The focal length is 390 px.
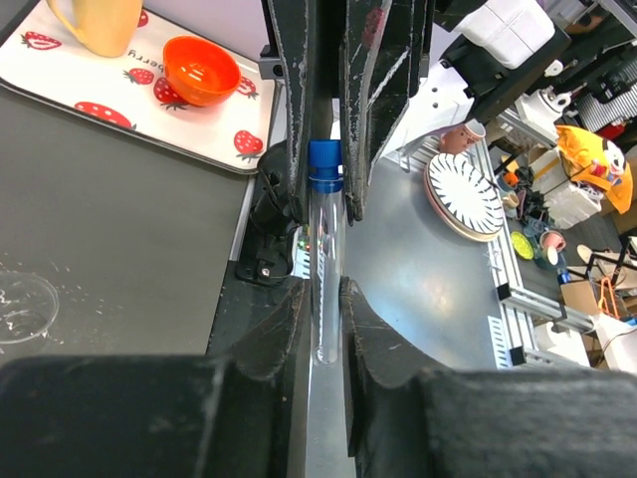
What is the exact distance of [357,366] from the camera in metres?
0.073

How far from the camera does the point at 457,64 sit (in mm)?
460

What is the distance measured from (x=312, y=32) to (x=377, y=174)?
633mm

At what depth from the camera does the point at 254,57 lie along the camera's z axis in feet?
2.299

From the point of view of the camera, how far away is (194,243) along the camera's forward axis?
19.02 inches

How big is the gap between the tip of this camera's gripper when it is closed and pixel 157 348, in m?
0.322

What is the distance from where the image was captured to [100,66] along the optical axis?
0.538 metres

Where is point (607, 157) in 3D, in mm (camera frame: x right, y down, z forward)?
(2023, -582, 2737)

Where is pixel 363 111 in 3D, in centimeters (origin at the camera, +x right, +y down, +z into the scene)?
(1.3, -4.1, 12.3)

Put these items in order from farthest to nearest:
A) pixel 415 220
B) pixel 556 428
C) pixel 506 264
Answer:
pixel 506 264 > pixel 415 220 > pixel 556 428

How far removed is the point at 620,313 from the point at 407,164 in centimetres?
244.1

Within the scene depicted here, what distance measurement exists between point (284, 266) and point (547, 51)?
39.0cm

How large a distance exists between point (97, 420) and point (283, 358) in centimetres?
4.5

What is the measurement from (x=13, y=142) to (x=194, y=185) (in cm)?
20.0

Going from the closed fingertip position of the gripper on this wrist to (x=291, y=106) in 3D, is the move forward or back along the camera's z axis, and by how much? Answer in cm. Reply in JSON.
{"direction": "back", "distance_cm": 2.4}

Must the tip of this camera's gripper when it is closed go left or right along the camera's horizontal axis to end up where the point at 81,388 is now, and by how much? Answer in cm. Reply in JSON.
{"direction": "left", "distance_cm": 2.2}

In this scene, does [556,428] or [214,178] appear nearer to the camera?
[556,428]

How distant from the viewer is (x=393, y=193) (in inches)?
29.19

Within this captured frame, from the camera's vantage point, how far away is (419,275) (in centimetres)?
66.5

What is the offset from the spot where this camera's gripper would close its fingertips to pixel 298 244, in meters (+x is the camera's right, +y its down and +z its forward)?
(-0.038, -0.012, 0.419)

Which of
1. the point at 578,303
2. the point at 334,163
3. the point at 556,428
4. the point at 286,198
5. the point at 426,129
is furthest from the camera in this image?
the point at 578,303

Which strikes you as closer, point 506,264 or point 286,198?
point 286,198

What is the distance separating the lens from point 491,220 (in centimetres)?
82.0

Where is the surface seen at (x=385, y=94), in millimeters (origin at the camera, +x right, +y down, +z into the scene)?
(27, -62, 166)

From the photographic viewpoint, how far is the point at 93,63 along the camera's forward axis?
1.752 ft

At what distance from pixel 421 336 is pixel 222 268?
1.048 feet

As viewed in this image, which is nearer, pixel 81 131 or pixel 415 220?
pixel 81 131
